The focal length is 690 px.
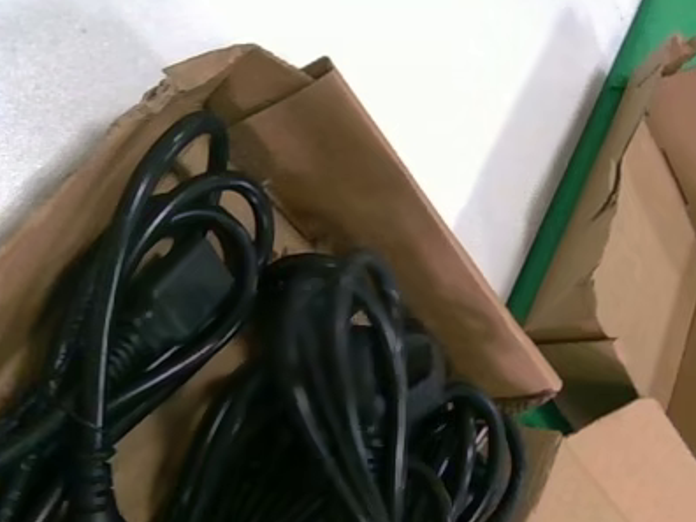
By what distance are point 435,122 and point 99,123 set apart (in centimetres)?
17.5

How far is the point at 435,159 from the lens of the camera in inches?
13.57

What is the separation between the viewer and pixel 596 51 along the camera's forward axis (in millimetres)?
476

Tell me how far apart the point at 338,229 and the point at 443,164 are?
0.107 meters

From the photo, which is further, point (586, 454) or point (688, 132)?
point (688, 132)

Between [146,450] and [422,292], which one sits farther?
[422,292]

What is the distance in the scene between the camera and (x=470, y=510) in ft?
0.811

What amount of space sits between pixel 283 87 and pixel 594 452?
0.214 meters

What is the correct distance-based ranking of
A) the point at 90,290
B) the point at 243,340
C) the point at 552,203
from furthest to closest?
1. the point at 552,203
2. the point at 243,340
3. the point at 90,290

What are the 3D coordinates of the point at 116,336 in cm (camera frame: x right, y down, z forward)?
(-6.5, 2.1, 19.1)

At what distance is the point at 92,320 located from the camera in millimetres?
181

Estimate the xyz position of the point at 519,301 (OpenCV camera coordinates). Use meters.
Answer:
(0.092, 0.022, 0.372)

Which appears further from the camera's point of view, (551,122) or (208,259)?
(551,122)

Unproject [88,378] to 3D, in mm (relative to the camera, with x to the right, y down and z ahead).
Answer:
(-67, 31, 176)

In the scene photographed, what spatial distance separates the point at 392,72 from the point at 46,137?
17.1cm

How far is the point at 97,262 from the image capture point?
0.191 metres

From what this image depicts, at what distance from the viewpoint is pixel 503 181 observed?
0.382m

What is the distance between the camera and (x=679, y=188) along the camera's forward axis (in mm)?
525

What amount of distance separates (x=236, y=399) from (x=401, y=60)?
19.2 cm

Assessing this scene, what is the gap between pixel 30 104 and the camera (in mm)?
212

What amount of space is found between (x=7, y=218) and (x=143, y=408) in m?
0.069

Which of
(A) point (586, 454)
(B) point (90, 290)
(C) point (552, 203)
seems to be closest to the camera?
(B) point (90, 290)

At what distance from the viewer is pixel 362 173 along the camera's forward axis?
0.790 feet
